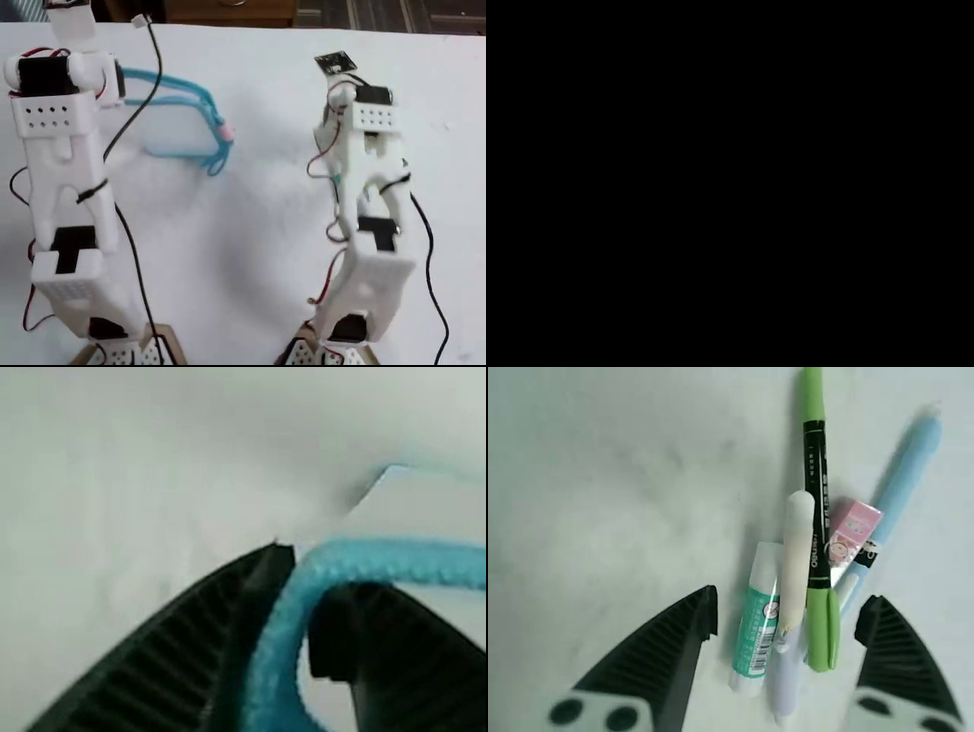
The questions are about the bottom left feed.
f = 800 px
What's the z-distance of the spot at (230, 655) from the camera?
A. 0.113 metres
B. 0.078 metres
A
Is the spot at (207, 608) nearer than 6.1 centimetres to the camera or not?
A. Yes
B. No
B
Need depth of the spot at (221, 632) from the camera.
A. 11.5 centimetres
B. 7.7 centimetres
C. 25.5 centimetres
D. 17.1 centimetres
A
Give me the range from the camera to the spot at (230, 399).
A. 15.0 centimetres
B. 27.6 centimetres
B
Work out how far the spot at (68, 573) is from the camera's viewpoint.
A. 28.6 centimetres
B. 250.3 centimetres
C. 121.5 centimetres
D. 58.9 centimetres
A
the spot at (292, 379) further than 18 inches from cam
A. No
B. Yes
A
